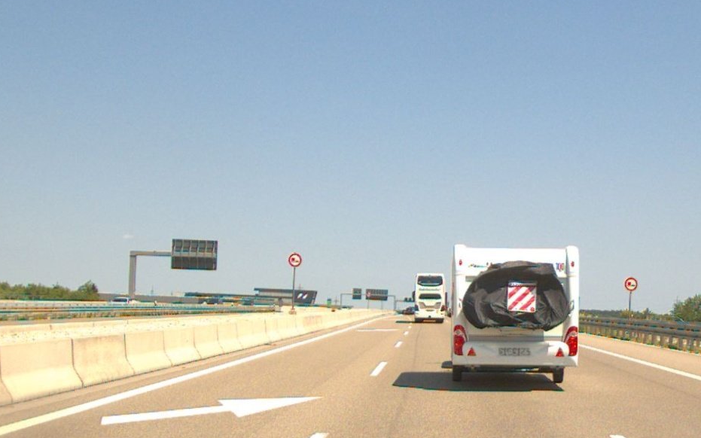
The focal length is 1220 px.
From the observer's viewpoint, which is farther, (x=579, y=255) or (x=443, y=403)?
(x=579, y=255)

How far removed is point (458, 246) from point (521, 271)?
121cm

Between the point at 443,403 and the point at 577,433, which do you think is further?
the point at 443,403

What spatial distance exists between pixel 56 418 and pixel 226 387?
20.9 ft

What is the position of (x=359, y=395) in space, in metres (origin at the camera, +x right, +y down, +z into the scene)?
(0.14, 2.80, 20.20)

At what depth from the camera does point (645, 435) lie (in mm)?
14191

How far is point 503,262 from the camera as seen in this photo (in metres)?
20.2

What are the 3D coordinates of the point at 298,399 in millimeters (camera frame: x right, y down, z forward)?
(-811, 2724, 19214)

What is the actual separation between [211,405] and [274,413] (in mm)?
1582

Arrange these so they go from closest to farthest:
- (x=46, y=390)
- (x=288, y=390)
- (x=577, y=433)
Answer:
(x=577, y=433), (x=46, y=390), (x=288, y=390)

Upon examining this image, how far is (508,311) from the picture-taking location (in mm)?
19951

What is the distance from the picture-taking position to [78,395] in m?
19.8

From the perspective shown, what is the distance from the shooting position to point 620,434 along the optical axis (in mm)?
14152

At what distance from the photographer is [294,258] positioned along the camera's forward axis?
221 feet

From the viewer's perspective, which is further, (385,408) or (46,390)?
(46,390)

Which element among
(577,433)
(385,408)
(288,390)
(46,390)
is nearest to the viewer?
(577,433)

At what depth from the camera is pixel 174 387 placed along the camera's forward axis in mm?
21952

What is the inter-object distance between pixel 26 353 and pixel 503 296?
24.8 feet

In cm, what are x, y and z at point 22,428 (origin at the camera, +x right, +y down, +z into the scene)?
(-382, 235, 1457)

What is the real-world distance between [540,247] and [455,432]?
22.5ft

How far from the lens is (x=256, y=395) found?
20.0 meters

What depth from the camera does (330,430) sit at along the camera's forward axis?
47.4ft

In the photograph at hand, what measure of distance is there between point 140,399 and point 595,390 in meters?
8.05
